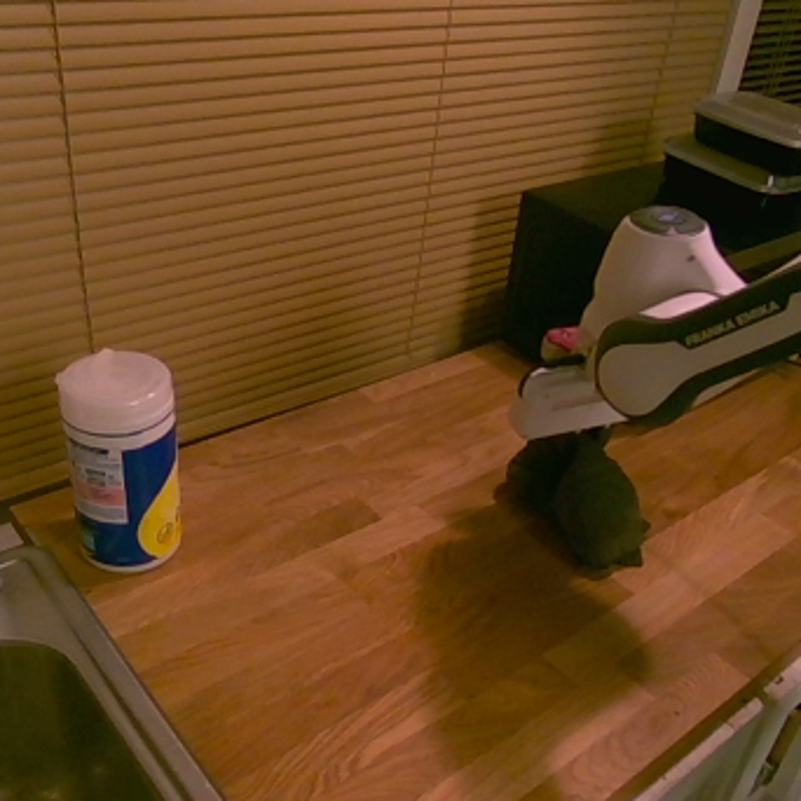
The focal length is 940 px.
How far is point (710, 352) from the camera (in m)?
0.72
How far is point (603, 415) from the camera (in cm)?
98.8
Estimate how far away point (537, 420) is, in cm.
95.3
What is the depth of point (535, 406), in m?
0.94
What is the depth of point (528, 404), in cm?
94.3
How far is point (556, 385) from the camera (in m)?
0.93
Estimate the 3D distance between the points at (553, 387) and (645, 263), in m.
0.16
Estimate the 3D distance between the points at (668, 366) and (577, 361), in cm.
18.8
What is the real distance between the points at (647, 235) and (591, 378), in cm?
16.5
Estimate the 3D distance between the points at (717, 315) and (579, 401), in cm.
26.4
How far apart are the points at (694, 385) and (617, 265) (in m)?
0.16
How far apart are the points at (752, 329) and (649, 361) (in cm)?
9.0
